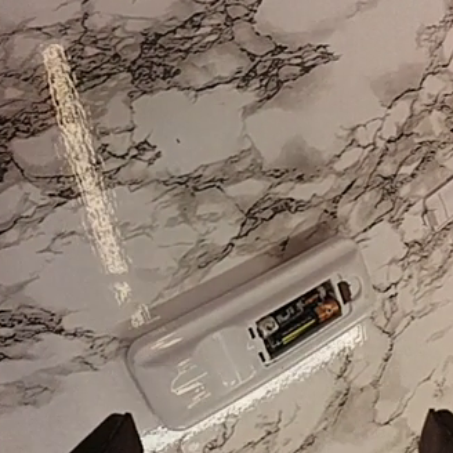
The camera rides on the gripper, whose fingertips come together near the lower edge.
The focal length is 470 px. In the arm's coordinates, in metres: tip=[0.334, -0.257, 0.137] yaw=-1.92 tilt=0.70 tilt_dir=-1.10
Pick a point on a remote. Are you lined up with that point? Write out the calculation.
Remote: at (203, 351)
Spot straight below the gripper: (148, 336)
Offset right in the image ≈ 0.023 m
Offset up in the image ≈ -0.008 m
Image right, in the arm's axes = (cos(yaw), sin(yaw)) = (cos(-1.92), sin(-1.92)) = (-0.342, -0.940)
Image up, in the arm's axes = (-sin(yaw), cos(yaw)) = (0.940, -0.342)
Move = offset right × image right + offset up × image up = 0.023 × (-0.342, -0.940) + (-0.008) × (0.940, -0.342) = (-0.015, -0.019) m
New position = tip + move = (0.334, -0.257) + (-0.015, -0.019) = (0.319, -0.276) m
Length of the move = √((-0.015)² + (-0.019)²) = 0.024 m
Lined up (within 0.02 m)? 0.024 ≥ 0.02, so no
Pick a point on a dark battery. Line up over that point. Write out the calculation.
Dark battery: at (299, 319)
Spot straight below the gripper: (148, 336)
Offset right in the image ≈ 0.073 m
Offset up in the image ≈ 0.002 m
Image right, in the arm's axes = (cos(yaw), sin(yaw)) = (cos(-1.92), sin(-1.92)) = (-0.342, -0.940)
Image up, in the arm's axes = (-sin(yaw), cos(yaw)) = (0.940, -0.342)
Move = offset right × image right + offset up × image up = 0.073 × (-0.342, -0.940) + 0.002 × (0.940, -0.342) = (-0.023, -0.069) m
New position = tip + move = (0.334, -0.257) + (-0.023, -0.069) = (0.311, -0.326) m
Length of the move = √((-0.023)² + (-0.069)²) = 0.073 m
Lined up already (within 0.02 m)? 0.073 ≥ 0.02, so no
